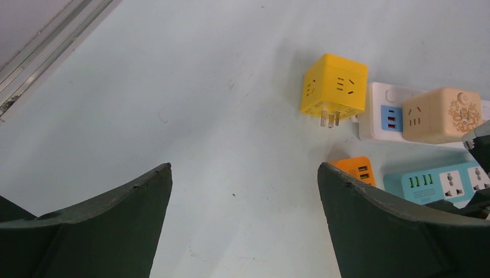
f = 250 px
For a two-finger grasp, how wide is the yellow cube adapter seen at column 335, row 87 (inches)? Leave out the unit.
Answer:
3.0
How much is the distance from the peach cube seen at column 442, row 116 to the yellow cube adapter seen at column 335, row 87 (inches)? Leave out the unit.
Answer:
4.8
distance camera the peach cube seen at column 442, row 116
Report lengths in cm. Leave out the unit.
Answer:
27.2
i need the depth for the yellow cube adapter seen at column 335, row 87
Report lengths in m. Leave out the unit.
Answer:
0.281
